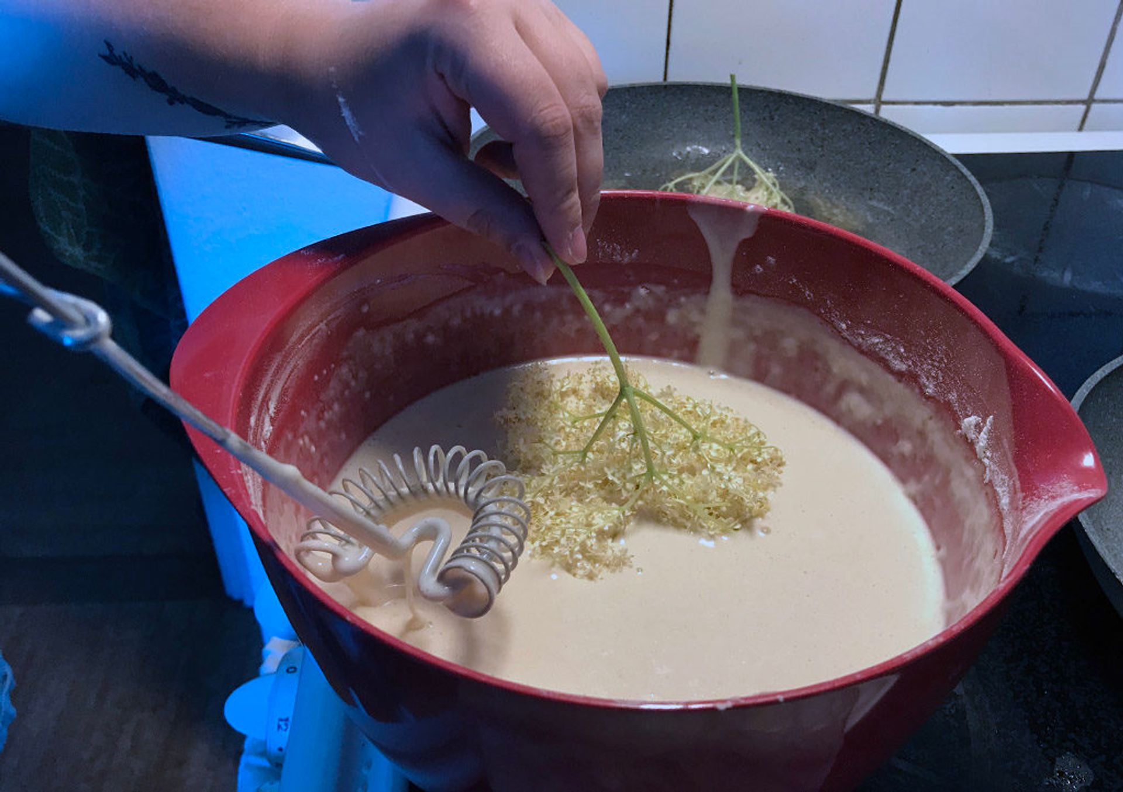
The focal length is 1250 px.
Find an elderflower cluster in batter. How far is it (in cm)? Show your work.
Pixel: (617, 467)
Edges: (503, 450), (777, 481)
Apparent span = sqrt((777 - 503)^2 + (481 - 450)^2) = 276 px
Actual span: about 9.6 cm
Depth = focal length * actual span / apparent span = 1250 * 9.6 / 276 = 43.5 cm
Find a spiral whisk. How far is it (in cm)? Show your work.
Pixel: (430, 485)
Edges: (305, 533), (529, 512)
Apparent span = sqrt((529 - 305)^2 + (533 - 512)^2) = 225 px
Actual span: about 6.9 cm
Depth = focal length * actual span / apparent span = 1250 * 6.9 / 225 = 38.3 cm
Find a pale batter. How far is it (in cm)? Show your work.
Pixel: (682, 579)
Edges: (331, 588), (938, 570)
Apparent span = sqrt((938 - 331)^2 + (588 - 570)^2) = 607 px
Actual span: about 19.5 cm
Depth = focal length * actual span / apparent span = 1250 * 19.5 / 607 = 40.2 cm
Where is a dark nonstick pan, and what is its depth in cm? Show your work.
Pixel: (804, 164)
Edges: (485, 128), (988, 218)
Apparent span = sqrt((988 - 485)^2 + (218 - 128)^2) = 511 px
Actual span: about 24.6 cm
Depth = focal length * actual span / apparent span = 1250 * 24.6 / 511 = 60.2 cm
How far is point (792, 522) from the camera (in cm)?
43.1
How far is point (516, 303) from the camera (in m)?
0.482
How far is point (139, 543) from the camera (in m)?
0.522
